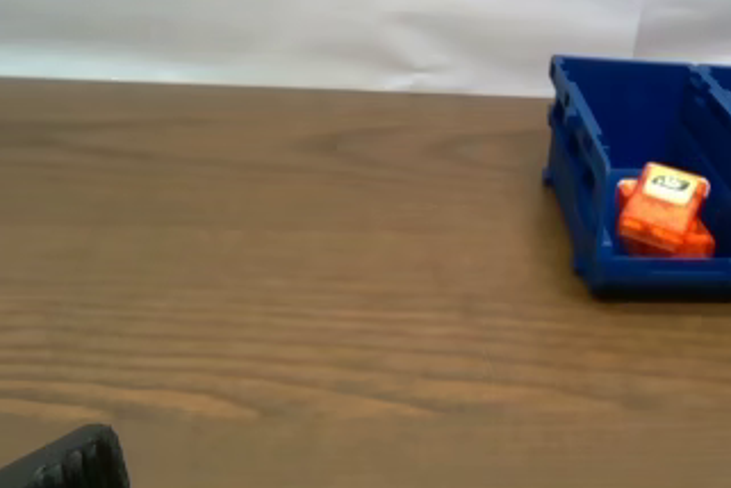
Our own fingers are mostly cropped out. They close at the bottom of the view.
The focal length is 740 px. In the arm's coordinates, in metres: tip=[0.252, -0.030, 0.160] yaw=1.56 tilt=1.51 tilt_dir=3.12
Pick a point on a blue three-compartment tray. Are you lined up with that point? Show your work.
Blue three-compartment tray: at (688, 277)
Spot straight below the gripper: below the image
Gap right in the image ≈ 0.112 m
Gap up in the image ≈ 0.255 m
Image right, in the arm's axes = (cos(yaw), sin(yaw)) = (cos(1.56), sin(1.56)) = (0.011, 1.000)
Image up, in the arm's axes = (-sin(yaw), cos(yaw)) = (-1.000, 0.011)
Move = gap right × image right + gap up × image up = 0.112 × (0.011, 1.000) + 0.255 × (-1.000, 0.011) = (-0.254, 0.115) m
New position = tip + move = (0.252, -0.030) + (-0.254, 0.115) = (-0.002, 0.085) m
Distance to move = √((-0.254)² + 0.115²) = 0.279 m
Lined up (within 0.02 m)? 0.279 ≥ 0.02, so no
